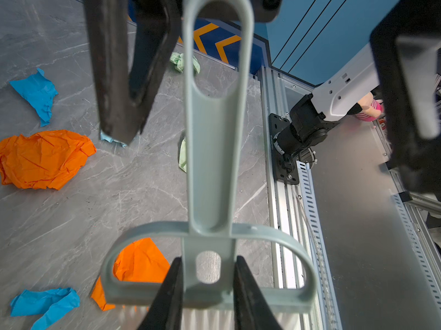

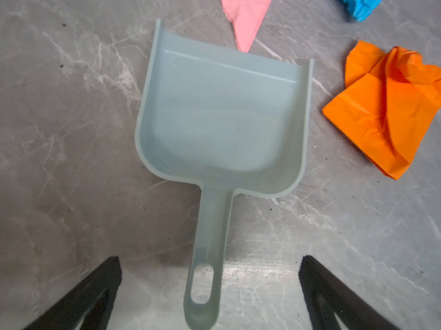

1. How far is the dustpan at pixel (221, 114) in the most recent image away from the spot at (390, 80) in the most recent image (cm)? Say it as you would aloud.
fifteen centimetres
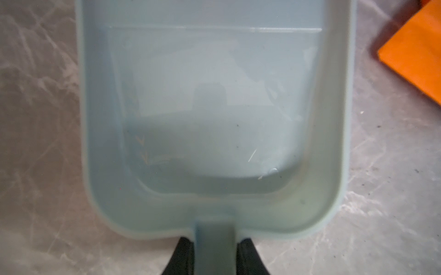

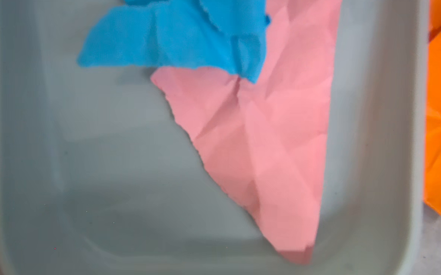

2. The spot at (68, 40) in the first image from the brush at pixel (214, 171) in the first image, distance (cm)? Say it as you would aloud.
fifty-two centimetres
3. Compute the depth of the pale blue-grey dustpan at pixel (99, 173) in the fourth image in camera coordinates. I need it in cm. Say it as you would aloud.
nine centimetres
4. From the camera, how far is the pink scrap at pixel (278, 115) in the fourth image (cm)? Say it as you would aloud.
nine centimetres
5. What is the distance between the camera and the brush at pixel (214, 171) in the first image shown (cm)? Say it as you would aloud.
seven centimetres
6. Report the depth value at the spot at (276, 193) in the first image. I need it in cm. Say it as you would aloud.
forty-four centimetres
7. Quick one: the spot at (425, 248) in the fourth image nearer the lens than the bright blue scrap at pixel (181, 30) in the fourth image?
no
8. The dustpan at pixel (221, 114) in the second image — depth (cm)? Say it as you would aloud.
fifteen centimetres
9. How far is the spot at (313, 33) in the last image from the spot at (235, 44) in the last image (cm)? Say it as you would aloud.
three centimetres
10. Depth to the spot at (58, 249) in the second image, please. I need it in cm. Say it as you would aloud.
thirteen centimetres
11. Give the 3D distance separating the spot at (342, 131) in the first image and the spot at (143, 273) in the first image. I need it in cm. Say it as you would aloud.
seventy-three centimetres
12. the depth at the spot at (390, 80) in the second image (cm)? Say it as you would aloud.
seventeen centimetres
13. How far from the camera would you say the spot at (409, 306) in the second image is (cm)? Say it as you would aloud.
seventeen centimetres
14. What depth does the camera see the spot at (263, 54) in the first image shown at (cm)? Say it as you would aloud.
sixty-two centimetres
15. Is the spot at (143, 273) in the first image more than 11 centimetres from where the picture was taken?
yes
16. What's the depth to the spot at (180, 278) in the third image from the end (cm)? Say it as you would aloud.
fourteen centimetres
